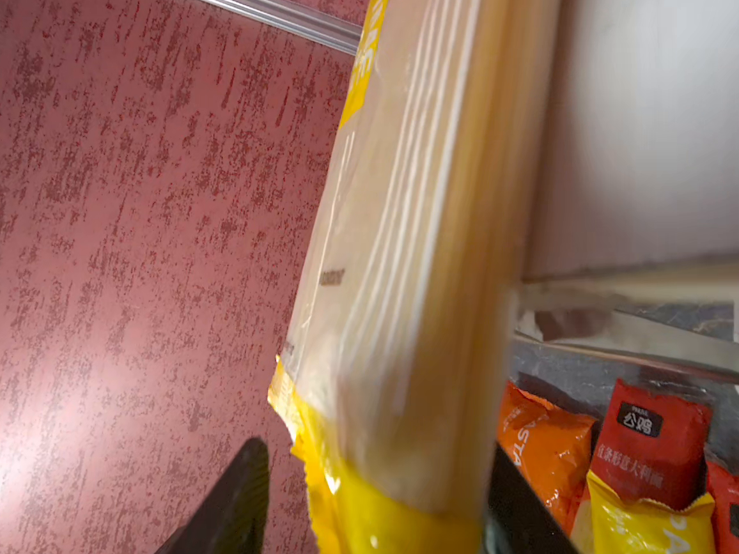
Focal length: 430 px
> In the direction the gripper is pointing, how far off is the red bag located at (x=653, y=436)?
Around 19.4 centimeters to go.
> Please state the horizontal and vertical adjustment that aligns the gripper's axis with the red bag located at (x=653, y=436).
The in-plane displacement from the gripper axis to the red bag located at (x=653, y=436) amounts to 26.0 centimeters to the right and 24.7 centimeters down.
